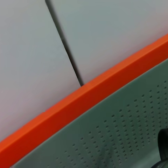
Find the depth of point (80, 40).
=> About 0.183 meters from the camera.
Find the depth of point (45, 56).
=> About 0.176 meters from the camera.
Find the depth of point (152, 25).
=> About 0.208 meters from the camera.
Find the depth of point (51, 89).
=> About 0.196 meters from the camera.
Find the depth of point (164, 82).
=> About 0.227 meters from the camera.
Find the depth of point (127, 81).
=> About 0.194 meters from the camera.
